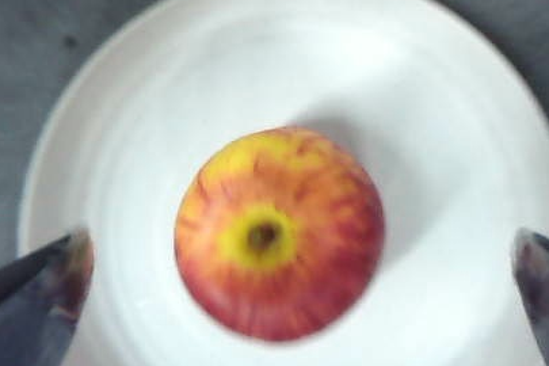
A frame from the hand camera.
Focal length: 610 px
The true width of the apple is 2.5 in.
The real-world distance between the plate seen at (338, 52) and the apple seen at (279, 231) is approximately 3.6 in.
The apple is at a depth of 7.0 in.
